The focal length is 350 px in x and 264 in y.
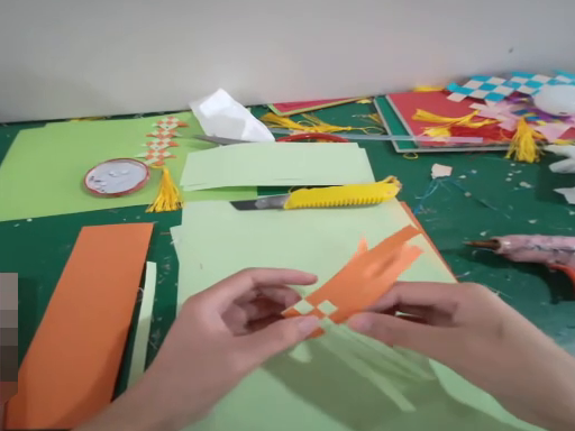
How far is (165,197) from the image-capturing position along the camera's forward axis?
1.190 feet

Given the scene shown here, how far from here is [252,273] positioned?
221 mm

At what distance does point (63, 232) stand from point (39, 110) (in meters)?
0.316

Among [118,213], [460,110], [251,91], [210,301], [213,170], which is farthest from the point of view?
[251,91]

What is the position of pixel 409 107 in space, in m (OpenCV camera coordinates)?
(0.158, -0.191, 0.479)

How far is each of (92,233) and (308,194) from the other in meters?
0.223

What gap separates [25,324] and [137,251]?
115 millimetres

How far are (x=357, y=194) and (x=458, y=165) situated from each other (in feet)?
0.469

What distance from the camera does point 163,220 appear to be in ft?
1.130

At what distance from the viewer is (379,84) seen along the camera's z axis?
0.537m

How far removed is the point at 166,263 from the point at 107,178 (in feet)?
0.539

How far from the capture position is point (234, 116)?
0.409 m

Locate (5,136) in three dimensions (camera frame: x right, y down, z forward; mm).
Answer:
(-390, -145, 432)

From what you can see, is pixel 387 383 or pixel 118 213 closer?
pixel 387 383

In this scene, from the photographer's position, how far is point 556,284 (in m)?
0.317

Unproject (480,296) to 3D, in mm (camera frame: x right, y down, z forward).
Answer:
(102, 58, 204)

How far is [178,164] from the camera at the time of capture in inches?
15.80

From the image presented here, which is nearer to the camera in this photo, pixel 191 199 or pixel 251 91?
pixel 191 199

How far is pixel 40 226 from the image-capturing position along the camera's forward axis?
33.1 cm

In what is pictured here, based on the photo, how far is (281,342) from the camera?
192 mm

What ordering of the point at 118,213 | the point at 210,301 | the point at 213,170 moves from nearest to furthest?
1. the point at 210,301
2. the point at 118,213
3. the point at 213,170

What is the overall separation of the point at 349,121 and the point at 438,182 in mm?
167
